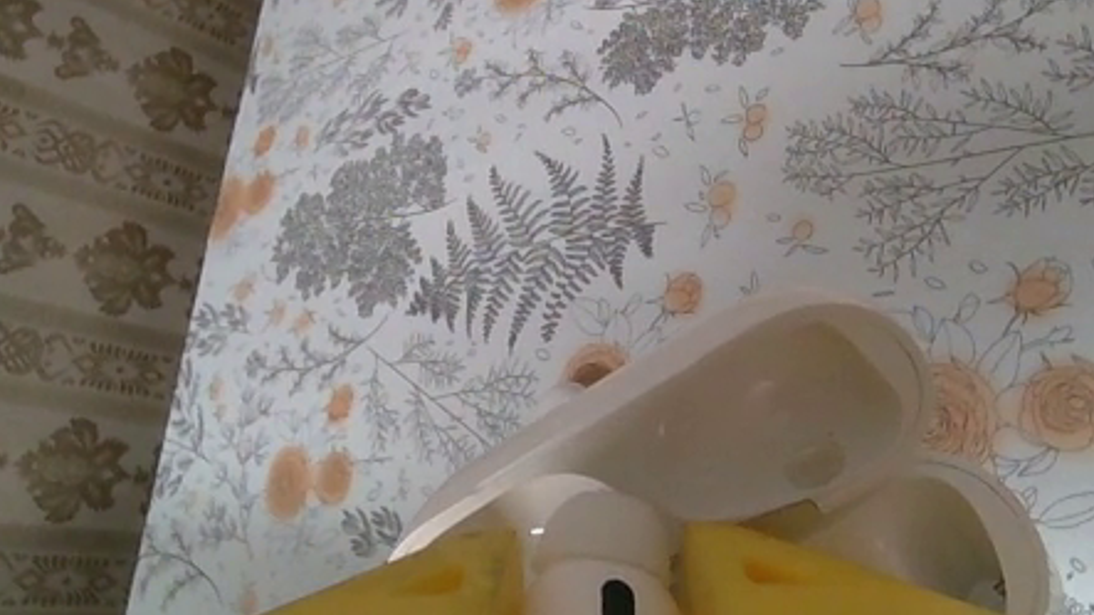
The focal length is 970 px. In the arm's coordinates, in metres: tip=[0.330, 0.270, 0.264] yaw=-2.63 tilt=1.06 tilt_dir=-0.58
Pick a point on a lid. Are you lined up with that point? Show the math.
Lid: at (786, 401)
Going straight down, the gripper lands at: (604, 571)
Error right in the image ≈ 0.020 m
Error up in the image ≈ 0.014 m
Image right, in the arm's axes = (cos(yaw), sin(yaw)) = (cos(-2.63), sin(-2.63)) = (-0.872, -0.490)
Image up, in the arm's axes = (-sin(yaw), cos(yaw)) = (0.490, -0.872)
Move = error right · image right + error up · image up = 0.020 · (-0.872, -0.490) + 0.014 · (0.490, -0.872) = (-0.011, -0.022) m
New position = tip + move = (0.330, 0.270) + (-0.011, -0.022) = (0.319, 0.248) m
Distance to move = √((-0.011)² + (-0.022)²) = 0.025 m
Lined up (within 0.02 m)? 0.025 ≥ 0.02, so no
